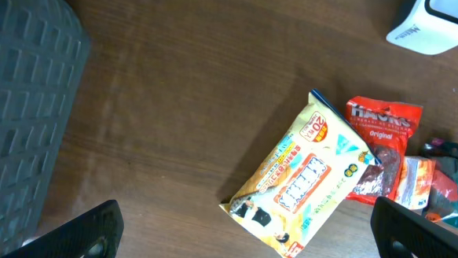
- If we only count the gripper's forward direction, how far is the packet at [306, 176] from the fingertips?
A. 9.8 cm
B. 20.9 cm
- B.
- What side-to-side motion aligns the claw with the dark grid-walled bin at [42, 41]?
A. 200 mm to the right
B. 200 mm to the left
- B.
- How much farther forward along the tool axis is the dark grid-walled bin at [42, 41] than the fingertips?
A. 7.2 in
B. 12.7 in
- A.
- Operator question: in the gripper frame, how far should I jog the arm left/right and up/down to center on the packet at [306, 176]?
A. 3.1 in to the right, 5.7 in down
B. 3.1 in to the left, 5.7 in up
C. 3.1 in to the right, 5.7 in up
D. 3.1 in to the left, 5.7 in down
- A.
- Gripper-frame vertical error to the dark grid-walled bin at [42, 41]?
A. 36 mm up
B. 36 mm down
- A.
